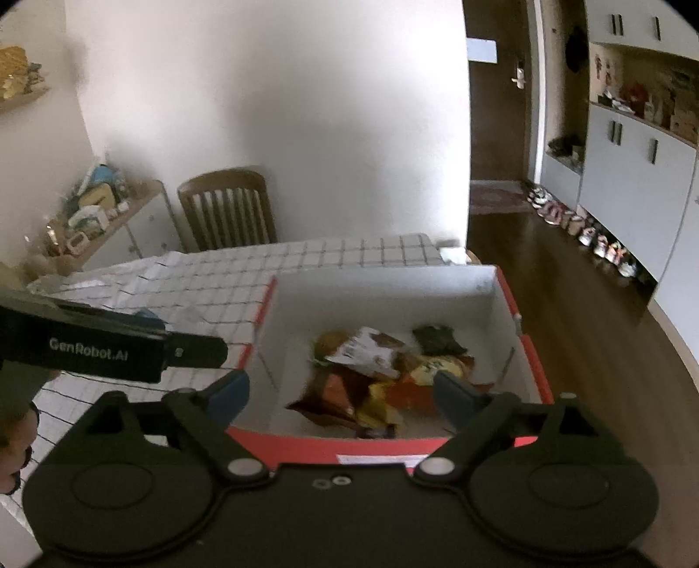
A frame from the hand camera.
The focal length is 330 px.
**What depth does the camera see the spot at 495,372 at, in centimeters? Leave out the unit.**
36.6

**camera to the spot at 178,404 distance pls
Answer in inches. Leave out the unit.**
3.1

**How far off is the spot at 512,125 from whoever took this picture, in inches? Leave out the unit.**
93.4

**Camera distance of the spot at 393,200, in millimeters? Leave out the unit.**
1285

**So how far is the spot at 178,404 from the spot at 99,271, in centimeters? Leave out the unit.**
94.3

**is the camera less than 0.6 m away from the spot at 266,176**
Nope

